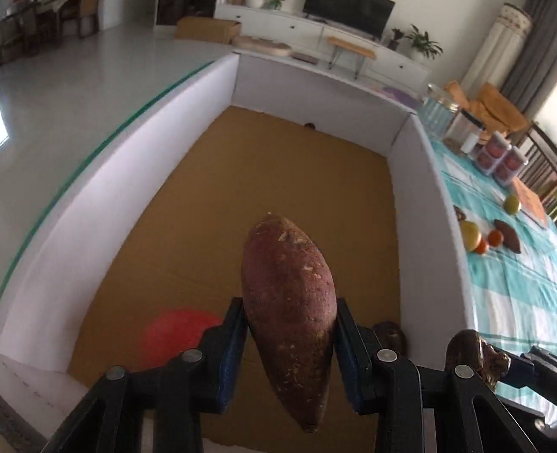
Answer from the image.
Along the viewing direction, how far away is the red fruit at x=178, y=330? Tell me briefly.
=> The depth of the red fruit at x=178, y=330 is 14.8 cm.
Please identify which of the sweet potato at x=288, y=313 and pixel x=234, y=85 is nearest the camera. Answer in a sentence.
=> Between pixel x=234, y=85 and the sweet potato at x=288, y=313, the nearer to the camera turns out to be the sweet potato at x=288, y=313.
How distant is the red fruit at x=178, y=330 from the sweet potato at x=288, y=313? Answer in a sentence.
=> From the sweet potato at x=288, y=313 to the red fruit at x=178, y=330 it is 9.4 cm.
Tell me if pixel x=178, y=31 is beyond 100 cm from the camera. Yes or no?
=> Yes.
What distance is there between pixel x=234, y=85 and pixel x=484, y=247? Tell me briefly.
=> Between pixel x=234, y=85 and pixel x=484, y=247, the distance is 47.8 cm.
